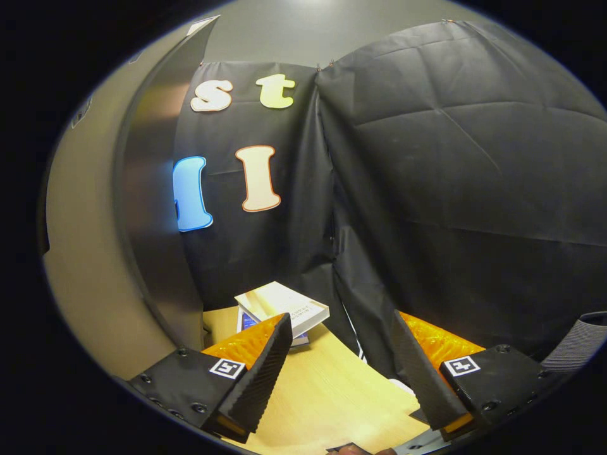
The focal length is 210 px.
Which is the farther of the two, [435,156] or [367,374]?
[435,156]

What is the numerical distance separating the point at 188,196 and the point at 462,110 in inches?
33.90

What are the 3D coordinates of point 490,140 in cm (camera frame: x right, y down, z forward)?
(41.4, -24.0, 26.5)

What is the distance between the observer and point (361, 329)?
76.9 cm

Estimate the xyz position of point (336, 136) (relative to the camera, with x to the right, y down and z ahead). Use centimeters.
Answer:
(11.8, -42.3, 74.0)

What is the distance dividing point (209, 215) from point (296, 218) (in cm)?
36.3

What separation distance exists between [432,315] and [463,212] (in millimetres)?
399

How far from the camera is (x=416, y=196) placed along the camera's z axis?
1.587ft

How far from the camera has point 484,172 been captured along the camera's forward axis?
0.996ft

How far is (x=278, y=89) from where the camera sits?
0.760m

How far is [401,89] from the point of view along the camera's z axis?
1.417 feet

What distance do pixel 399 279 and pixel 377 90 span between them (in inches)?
29.79

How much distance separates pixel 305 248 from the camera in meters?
0.845

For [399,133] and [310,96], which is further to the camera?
[310,96]

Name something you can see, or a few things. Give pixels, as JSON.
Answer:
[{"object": "grey cabinet door", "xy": [118, 253]}, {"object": "light wooden desk", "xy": [327, 392]}]

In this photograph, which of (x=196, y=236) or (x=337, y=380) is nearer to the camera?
(x=337, y=380)

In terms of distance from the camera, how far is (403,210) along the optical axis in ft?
1.756

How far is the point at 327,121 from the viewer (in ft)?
2.539
